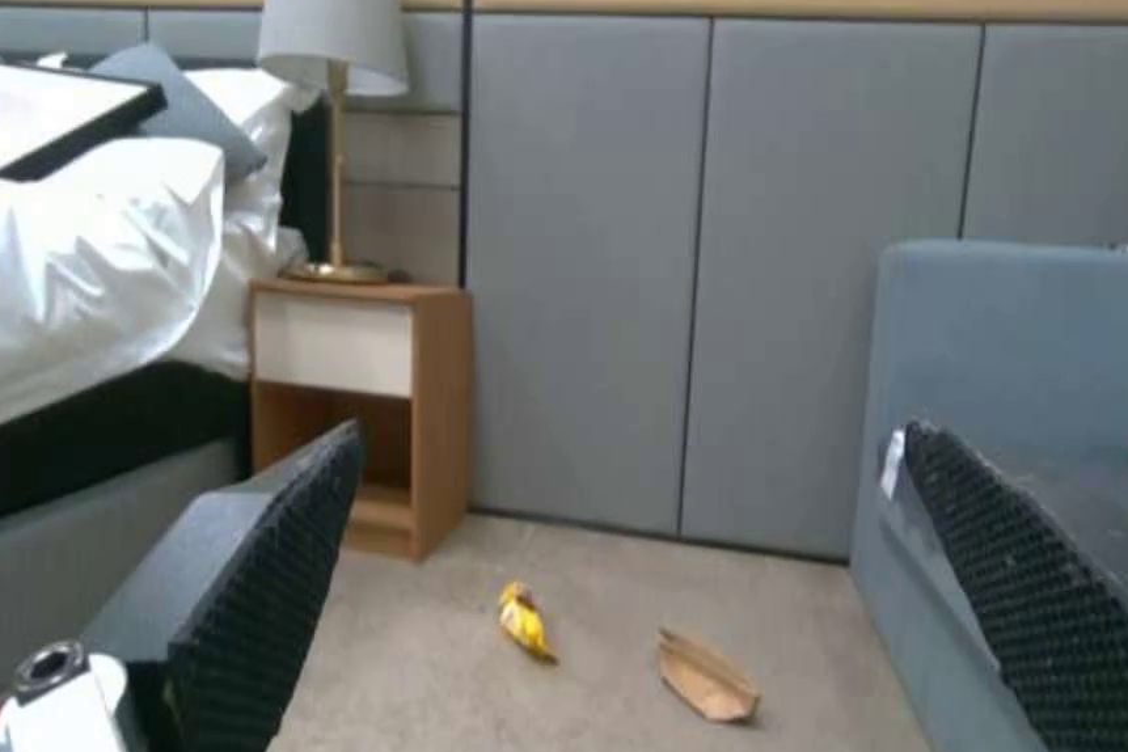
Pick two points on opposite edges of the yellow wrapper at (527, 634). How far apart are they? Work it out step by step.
Physical size ≈ 12.8 cm
Edges: (504, 587), (541, 660)
Apparent size = √((541 − 504)² + (660 − 587)²) = 82 px
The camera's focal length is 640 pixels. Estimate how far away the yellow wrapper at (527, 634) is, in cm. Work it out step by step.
Depth = focal length × physical size / apparent size = 640 × 12.8 / 82 = 99.9 cm
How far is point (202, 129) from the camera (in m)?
1.147
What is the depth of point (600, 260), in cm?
142.8
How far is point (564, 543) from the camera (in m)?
1.427
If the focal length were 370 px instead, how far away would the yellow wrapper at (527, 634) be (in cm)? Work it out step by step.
Depth = focal length × physical size / apparent size = 370 × 12.8 / 82 = 57.8 cm
